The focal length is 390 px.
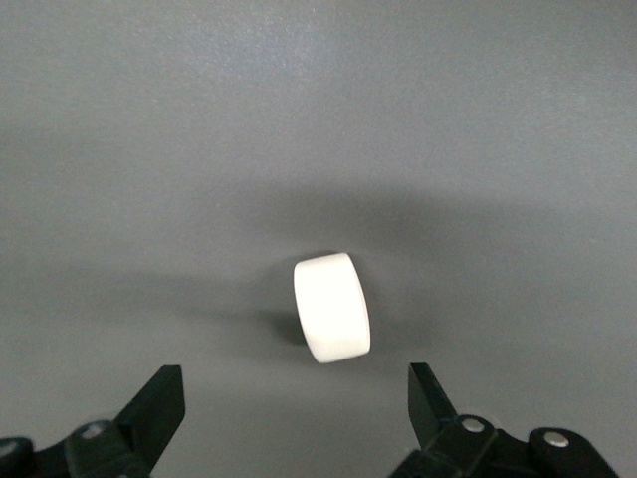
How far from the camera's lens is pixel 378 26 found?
19.7 centimetres

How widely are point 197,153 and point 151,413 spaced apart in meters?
0.139

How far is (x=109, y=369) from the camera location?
0.254 meters

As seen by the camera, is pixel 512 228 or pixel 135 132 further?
pixel 512 228

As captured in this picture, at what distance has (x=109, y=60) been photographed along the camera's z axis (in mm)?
198

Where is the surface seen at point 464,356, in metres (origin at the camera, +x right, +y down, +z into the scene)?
(0.096, 0.076, 0.259)

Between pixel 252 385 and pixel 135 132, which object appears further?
pixel 252 385

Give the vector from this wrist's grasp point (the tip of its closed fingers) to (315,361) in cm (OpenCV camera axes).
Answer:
(0.6, 1.7, 9.3)

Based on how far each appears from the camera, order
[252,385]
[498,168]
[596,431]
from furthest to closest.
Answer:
[596,431]
[252,385]
[498,168]

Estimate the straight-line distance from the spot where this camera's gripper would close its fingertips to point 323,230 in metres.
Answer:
0.097

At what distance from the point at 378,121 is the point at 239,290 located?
0.425 feet

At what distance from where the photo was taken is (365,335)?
8.48 inches

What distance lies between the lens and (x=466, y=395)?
26.9cm

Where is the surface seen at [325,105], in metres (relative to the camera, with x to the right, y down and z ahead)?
(0.002, -0.075, 0.208)

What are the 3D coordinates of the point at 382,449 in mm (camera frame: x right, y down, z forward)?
(45, 151, 281)

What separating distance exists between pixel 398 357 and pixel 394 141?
0.140 meters

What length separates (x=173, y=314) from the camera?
0.243 metres

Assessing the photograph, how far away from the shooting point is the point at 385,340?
0.253 metres

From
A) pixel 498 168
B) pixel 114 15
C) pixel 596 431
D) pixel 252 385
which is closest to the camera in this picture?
pixel 114 15

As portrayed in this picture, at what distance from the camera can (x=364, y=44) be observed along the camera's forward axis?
20.0 centimetres

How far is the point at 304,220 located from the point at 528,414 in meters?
0.215

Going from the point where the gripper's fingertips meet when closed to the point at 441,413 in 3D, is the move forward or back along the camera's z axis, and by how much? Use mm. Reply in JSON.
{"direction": "back", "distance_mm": 49}

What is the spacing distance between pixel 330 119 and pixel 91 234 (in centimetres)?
15.5

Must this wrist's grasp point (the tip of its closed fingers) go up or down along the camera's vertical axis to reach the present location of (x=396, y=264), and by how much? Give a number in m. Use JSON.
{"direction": "up", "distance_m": 0.049}

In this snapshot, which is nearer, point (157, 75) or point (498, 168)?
point (157, 75)

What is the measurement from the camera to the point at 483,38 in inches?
7.88
